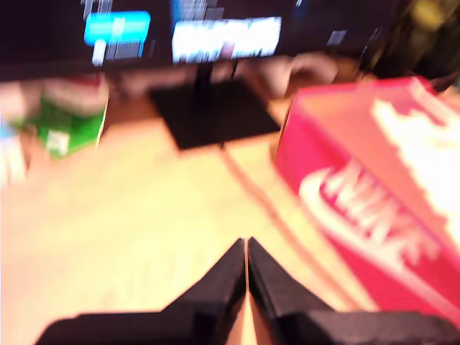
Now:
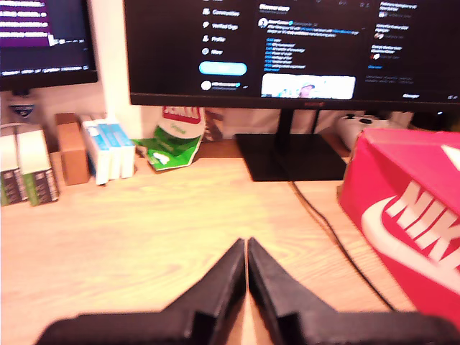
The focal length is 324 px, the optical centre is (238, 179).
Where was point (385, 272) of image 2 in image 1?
[326, 244]
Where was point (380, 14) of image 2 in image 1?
out of view
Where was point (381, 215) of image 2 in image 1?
[319, 188]
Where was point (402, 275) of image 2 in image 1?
[343, 248]
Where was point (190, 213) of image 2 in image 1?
[113, 213]
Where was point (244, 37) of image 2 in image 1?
out of view
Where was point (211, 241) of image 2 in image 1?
[147, 248]
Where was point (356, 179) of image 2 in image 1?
[291, 148]
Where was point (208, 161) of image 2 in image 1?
[120, 129]
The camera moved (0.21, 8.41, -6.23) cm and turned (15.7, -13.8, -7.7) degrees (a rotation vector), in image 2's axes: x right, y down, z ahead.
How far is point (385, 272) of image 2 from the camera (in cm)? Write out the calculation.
In image 1: (326, 244)
Lens distortion: small
With the camera's turn undone = (326, 244) rotated by (-15.7, 13.8, 7.7) degrees = (415, 378)
Parallax in y = 378 - 272 = 106 px
Pixels from centre = 378 - 179 = 199 px
Depth = (focal length * move down - pixels from centre * move ahead) / parallax = (324 * 8.41 - 199 * (-6.23)) / 106 = (2724.84 - (-1239.77)) / 106 = 3964.61 / 106 = 37.4 cm
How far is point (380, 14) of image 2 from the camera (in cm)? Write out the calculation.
In image 1: out of view, so can't triangulate
Depth ≈ 47.3 cm
